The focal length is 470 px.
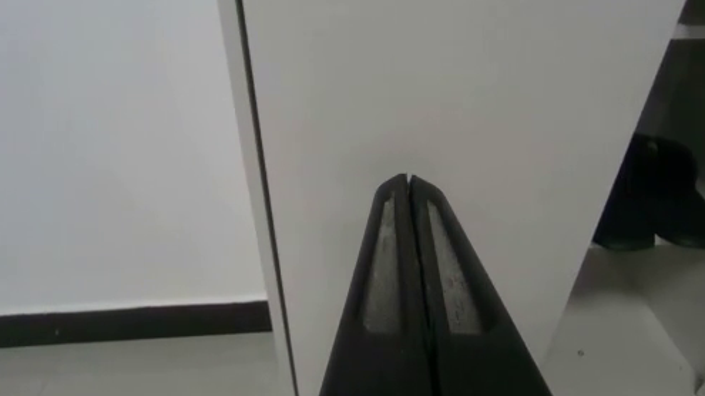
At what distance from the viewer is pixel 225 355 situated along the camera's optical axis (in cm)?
65.1

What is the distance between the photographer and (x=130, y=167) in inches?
20.73

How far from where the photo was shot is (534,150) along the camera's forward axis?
261mm

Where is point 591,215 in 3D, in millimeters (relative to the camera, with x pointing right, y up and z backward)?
(155, -12, -297)

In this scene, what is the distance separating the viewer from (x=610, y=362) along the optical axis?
518 mm

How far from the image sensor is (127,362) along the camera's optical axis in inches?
25.48

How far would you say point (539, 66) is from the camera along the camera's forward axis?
9.12 inches

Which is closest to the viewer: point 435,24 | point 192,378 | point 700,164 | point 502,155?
point 435,24

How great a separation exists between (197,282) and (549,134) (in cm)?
50.9

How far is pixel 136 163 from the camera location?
20.65 inches

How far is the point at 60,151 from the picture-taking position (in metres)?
0.513

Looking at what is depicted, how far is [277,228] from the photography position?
0.268 m

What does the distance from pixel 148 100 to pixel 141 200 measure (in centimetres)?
12.6

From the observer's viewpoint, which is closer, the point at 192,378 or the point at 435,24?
the point at 435,24

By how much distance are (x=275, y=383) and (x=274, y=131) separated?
1.580ft

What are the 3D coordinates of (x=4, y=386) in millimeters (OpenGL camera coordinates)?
(-457, -249, -629)

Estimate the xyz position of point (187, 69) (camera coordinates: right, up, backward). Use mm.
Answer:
(-161, 126, -469)

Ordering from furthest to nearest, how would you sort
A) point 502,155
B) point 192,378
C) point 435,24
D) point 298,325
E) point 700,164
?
point 192,378 → point 700,164 → point 298,325 → point 502,155 → point 435,24

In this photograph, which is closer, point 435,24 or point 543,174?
point 435,24

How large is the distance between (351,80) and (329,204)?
73 mm

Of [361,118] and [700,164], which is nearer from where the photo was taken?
[361,118]

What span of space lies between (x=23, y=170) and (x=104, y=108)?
0.414ft

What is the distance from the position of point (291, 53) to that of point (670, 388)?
54.0cm
